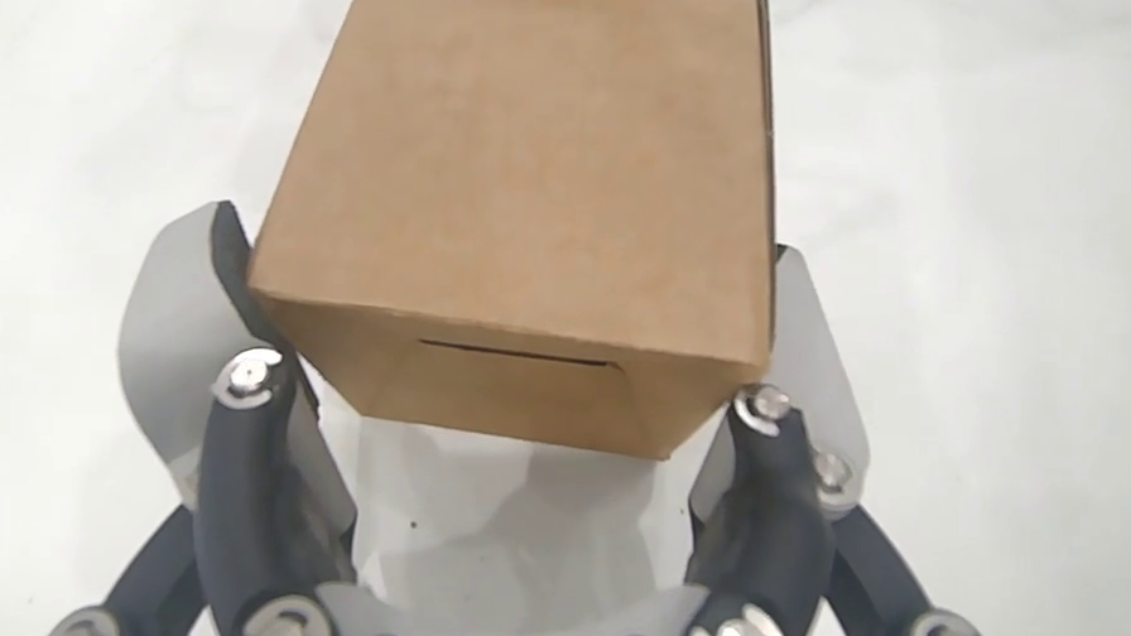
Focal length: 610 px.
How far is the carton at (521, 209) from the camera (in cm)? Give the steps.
Physical size ≈ 7.9 cm
Opposite edges: (276, 187), (773, 233)
Size in pixels = √((773 - 276)² + (233 - 187)²) = 499 px
Distance = focal length · physical size / size in pixels = 610 · 7.9 / 499 = 9.7 cm
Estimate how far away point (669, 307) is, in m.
0.09
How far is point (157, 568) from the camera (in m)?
0.08
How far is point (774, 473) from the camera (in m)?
0.08
